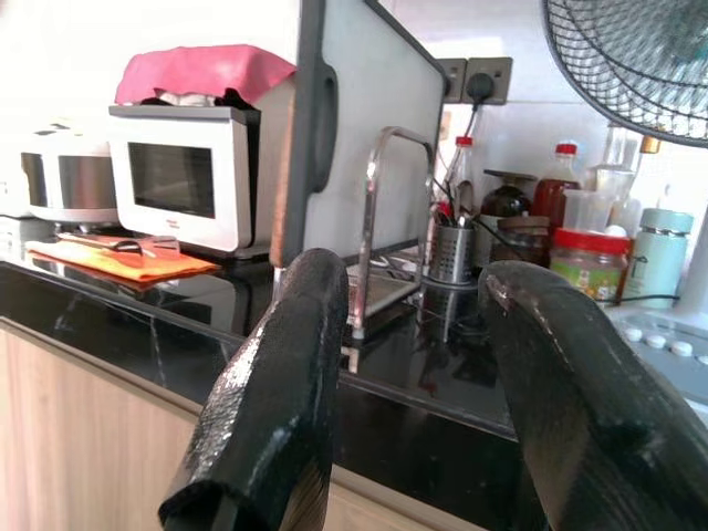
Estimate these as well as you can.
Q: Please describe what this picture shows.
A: Two dark gripper fingers reach toward a glossy black kitchen counter holding white appliances, a cutting board in a metal rack, a utensil holder, and assorted jars and bottles, with part of a fan at the upper right.
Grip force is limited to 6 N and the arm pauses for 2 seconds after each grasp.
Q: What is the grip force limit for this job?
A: The grip force limit is 6 N.
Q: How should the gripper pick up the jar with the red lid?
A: Grip it gently around its sides, keep it upright, and lift it clear of the nearby containers and the cable.
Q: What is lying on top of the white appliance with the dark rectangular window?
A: A pink cloth is draped over the top of it.
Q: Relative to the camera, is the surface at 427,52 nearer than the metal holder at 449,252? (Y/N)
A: Y
